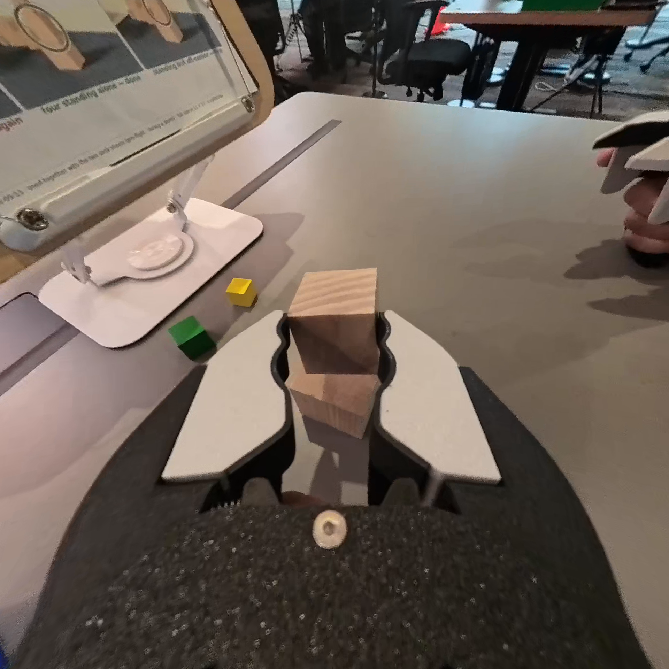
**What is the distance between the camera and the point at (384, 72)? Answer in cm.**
181.4 cm

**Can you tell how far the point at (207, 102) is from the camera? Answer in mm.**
237 mm

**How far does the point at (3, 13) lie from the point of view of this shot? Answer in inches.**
6.1 in

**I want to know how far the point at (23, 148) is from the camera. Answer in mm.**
162 mm

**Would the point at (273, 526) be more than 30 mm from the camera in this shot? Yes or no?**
yes

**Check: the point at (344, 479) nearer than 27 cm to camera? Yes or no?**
yes

